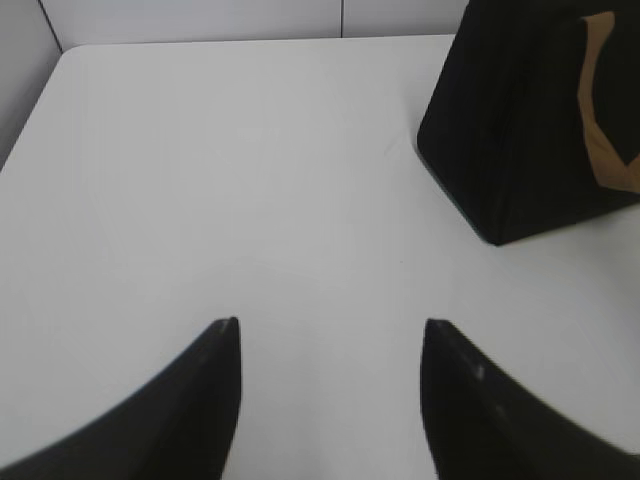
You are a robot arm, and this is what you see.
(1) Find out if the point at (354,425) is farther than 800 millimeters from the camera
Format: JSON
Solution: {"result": false}
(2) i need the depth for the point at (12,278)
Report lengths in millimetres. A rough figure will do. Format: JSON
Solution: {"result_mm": 424}
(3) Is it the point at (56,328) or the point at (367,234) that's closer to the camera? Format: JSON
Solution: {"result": "point at (56,328)"}
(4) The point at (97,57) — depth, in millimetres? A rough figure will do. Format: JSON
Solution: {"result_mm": 666}
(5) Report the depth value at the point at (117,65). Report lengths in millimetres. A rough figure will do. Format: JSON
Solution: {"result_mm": 653}
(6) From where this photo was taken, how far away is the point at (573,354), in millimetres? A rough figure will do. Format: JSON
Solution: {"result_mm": 389}
